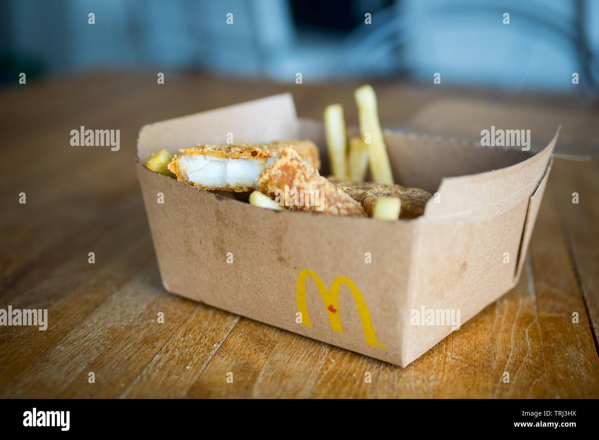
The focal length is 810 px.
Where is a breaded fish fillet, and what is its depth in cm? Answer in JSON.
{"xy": [234, 163], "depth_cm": 36.8}
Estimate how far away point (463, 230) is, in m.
0.33
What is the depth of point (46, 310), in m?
0.40
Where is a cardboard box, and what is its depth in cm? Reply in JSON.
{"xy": [345, 252], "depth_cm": 33.1}
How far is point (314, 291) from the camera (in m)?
0.35
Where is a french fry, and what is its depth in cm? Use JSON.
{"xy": [373, 135], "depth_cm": 44.2}
